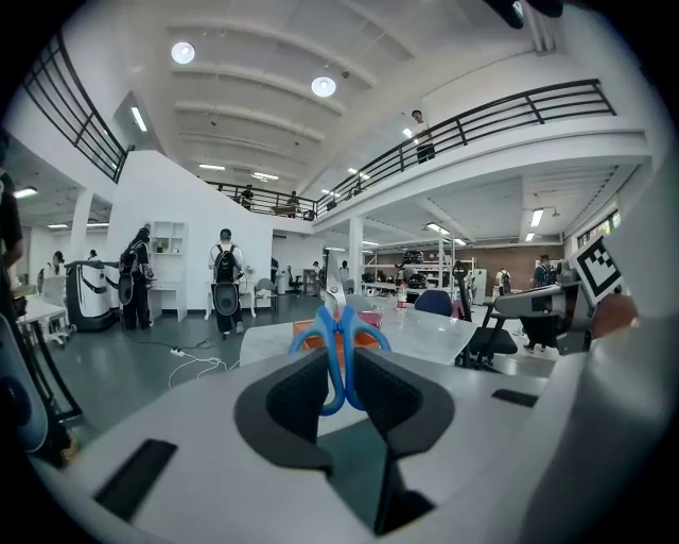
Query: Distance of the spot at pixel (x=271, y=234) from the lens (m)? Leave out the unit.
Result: 3.53
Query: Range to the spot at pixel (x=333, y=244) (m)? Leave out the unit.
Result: 6.34
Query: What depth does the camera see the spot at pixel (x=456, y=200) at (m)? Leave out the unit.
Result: 2.92
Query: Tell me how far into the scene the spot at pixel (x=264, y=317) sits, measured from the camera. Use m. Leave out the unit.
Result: 3.04
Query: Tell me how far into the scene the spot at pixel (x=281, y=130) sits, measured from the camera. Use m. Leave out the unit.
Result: 4.41
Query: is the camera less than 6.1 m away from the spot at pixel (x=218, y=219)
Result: yes
